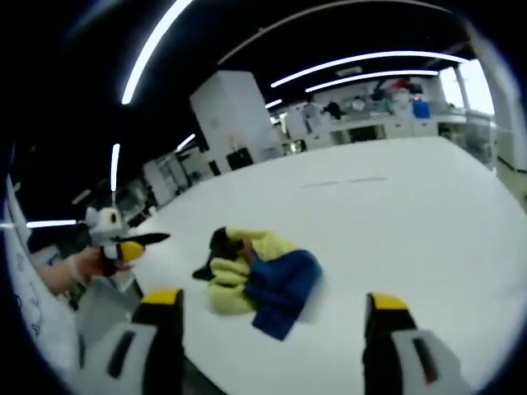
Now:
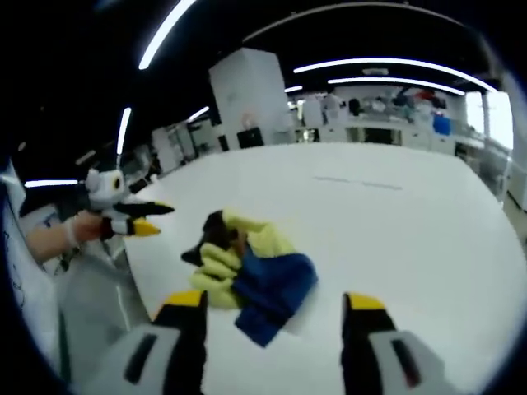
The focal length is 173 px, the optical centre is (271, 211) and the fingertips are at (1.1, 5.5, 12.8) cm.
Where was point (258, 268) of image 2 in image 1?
[266, 270]
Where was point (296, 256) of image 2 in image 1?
[297, 252]
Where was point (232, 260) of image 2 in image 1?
[241, 267]
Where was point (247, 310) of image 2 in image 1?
[262, 310]
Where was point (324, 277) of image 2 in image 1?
[326, 267]
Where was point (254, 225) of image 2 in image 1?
[256, 234]
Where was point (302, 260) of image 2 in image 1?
[304, 255]
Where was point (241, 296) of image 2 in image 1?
[254, 298]
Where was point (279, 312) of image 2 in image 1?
[291, 306]
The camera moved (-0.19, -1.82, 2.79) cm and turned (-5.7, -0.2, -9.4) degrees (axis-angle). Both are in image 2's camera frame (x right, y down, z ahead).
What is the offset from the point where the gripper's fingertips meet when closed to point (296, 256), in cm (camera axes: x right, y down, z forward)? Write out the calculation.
Match in image 1: (297, 252)
Lens distortion: small
Corrected for the turn = (297, 252) rotated by (5.7, 0.2, 9.4) degrees = (292, 238)
Disparity in y = 238 - 256 = -18 px
Pixels from centre = 238 - 211 = 27 px
Depth = (focal length * move down - pixels from centre * move ahead) / disparity = (173 * (-1.82) - 27 * 2.79) / (-18) = (-314.86 - 75.33) / (-18) = -390.19 / (-18) = 21.7 cm
Right of the camera = (x - centre x) * depth / focal length = (296 - 271) * 21.7 / 173 = 3.1 cm
Down from the camera = (y - centre y) * depth / focal length = (256 - 211) * 21.7 / 173 = 5.6 cm
From the fingertips = (right, down, depth) - fingertips = (3.1, 5.6, 21.7) - (1.1, 5.5, 12.8) = (2.0, 0.1, 8.9) cm
Is that point where the fingertips would close? no
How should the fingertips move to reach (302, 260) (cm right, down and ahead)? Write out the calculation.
Match in image 1: (304, 255)
Lens distortion: small
Corrected for the turn = (304, 255) rotated by (5.7, 0.2, 9.4) degrees = (298, 242)
Disparity in y = 242 - 260 = -18 px
Pixels from centre = 242 - 211 = 31 px
Depth = (focal length * move down - pixels from centre * move ahead) / disparity = (173 * (-1.82) - 31 * 2.79) / (-18) = (-314.86 - 86.49) / (-18) = -401.35 / (-18) = 22.3 cm
Right of the camera: about 4.2 cm
Down from the camera: about 6.5 cm
From the fingertips = (right, down, depth) - fingertips = (4.2, 6.5, 22.3) - (1.1, 5.5, 12.8) = (3.1, 1.0, 9.5) cm
Is that point where the fingertips would close? no
